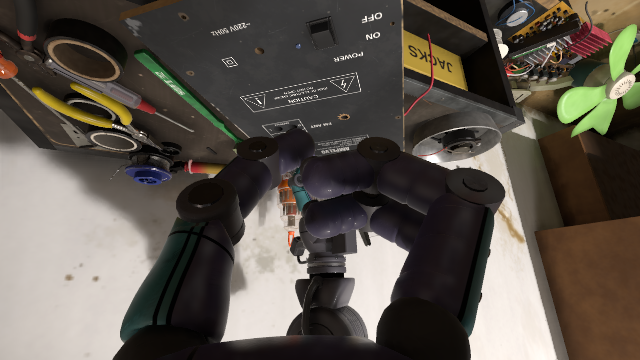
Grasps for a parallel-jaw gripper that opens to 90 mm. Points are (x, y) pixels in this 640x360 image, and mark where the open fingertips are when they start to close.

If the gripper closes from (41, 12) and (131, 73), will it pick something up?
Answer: Yes

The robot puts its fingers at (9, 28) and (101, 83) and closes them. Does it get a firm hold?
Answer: No

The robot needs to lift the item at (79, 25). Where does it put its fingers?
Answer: [[37, 4], [126, 80]]

